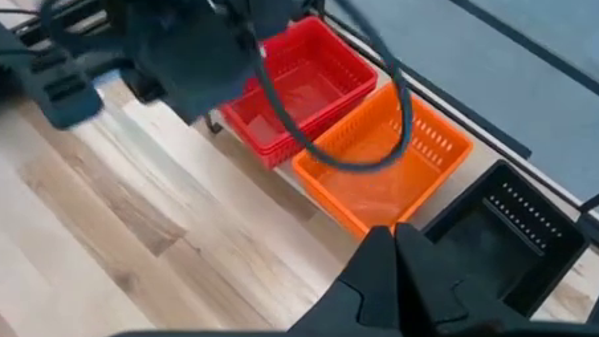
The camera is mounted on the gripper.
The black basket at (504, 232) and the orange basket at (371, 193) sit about 14.5 centimeters from each other.
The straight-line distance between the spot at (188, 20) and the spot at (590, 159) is 181.2 centimeters.
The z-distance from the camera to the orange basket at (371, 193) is 45.8 centimeters.
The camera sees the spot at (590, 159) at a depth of 159.9 centimeters.
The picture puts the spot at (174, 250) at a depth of 47.2 centimeters.
